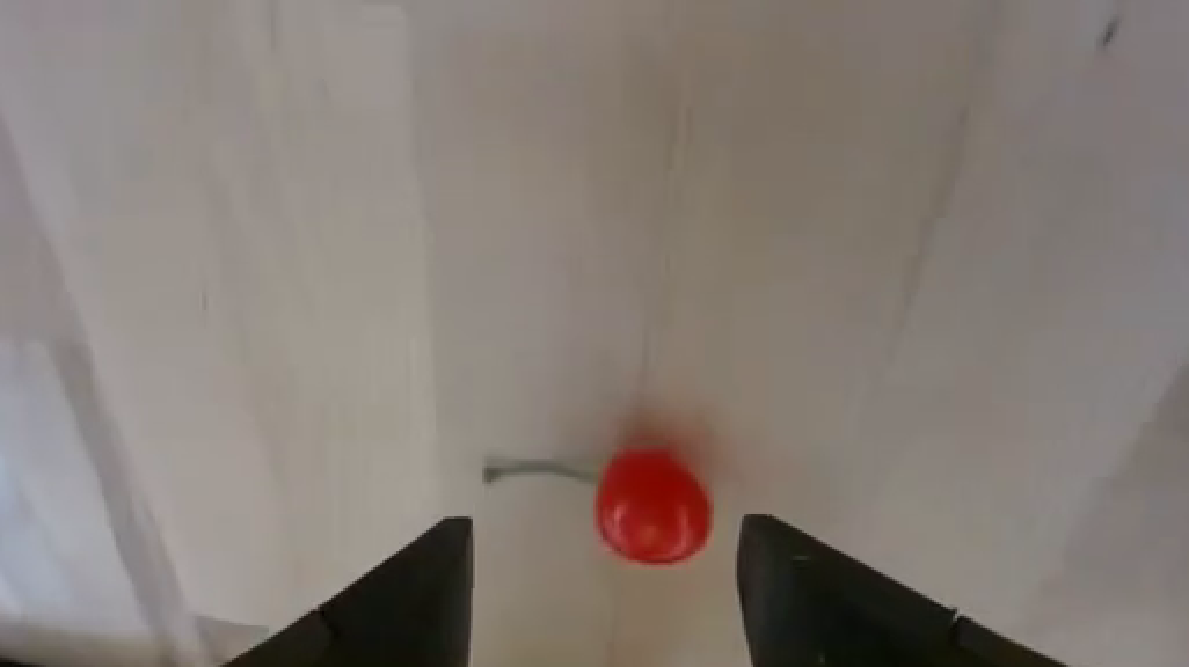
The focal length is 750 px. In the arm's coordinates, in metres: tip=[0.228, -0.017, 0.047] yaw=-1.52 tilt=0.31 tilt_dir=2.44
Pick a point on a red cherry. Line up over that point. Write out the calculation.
Red cherry: at (652, 494)
Where the gripper would land: (625, 373)
Offset right in the image ≈ 0.008 m
Offset up in the image ≈ -0.020 m
Image right, in the arm's axes = (cos(yaw), sin(yaw)) = (cos(-1.52), sin(-1.52)) = (0.051, -0.999)
Image up, in the arm's axes = (-sin(yaw), cos(yaw)) = (0.999, 0.051)
Move = offset right * image right + offset up * image up = 0.008 * (0.051, -0.999) + (-0.020) * (0.999, 0.051) = (-0.020, -0.009) m
Target = tip + move = (0.228, -0.017) + (-0.020, -0.009) = (0.208, -0.026) m
Length of the move = sqrt((-0.020)^2 + (-0.009)^2) = 0.022 m
Lined up before the move (within 0.02 m)? 0.022 >= 0.02, so no
